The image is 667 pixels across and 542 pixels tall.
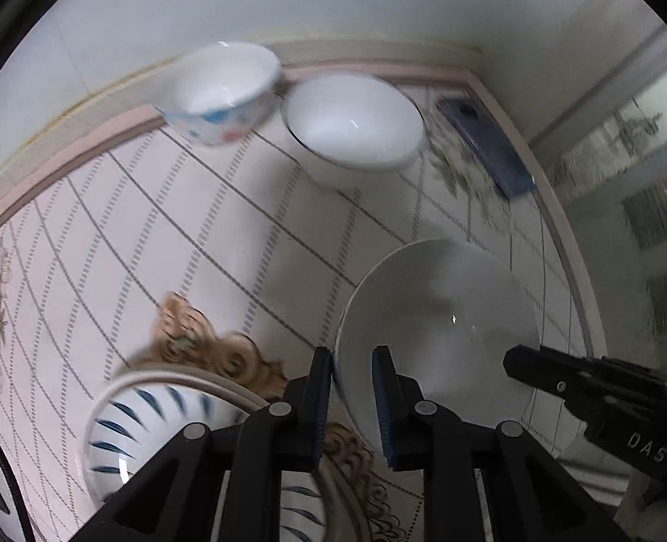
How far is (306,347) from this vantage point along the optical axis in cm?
19.8

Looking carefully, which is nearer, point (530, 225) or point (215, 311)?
point (215, 311)

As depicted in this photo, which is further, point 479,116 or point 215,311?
point 479,116

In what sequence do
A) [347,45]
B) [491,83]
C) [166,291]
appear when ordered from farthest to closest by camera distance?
[491,83], [347,45], [166,291]

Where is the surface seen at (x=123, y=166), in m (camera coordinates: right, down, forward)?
(-0.211, -0.106, 0.211)

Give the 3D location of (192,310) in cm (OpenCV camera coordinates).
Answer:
(-10.6, 2.8, 19.2)

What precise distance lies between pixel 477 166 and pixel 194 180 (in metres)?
0.290

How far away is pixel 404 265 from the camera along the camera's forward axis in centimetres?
13.0

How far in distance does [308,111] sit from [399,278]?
0.175 metres

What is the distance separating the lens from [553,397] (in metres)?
0.216

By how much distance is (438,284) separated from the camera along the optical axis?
137 millimetres

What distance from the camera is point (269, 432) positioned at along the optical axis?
0.212 feet

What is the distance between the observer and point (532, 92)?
27.8cm

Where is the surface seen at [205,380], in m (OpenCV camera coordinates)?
(-0.075, 0.063, 0.144)

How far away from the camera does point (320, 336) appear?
0.662ft

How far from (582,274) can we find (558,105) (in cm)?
24.4

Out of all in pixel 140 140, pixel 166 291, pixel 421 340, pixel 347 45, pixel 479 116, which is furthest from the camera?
pixel 479 116

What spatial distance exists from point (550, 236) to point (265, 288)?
12.86 inches

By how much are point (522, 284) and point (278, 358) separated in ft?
0.791

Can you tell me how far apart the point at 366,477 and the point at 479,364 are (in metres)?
0.130

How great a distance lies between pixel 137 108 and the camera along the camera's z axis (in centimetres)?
22.5

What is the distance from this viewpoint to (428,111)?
11.10 inches

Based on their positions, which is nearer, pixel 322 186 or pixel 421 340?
pixel 421 340
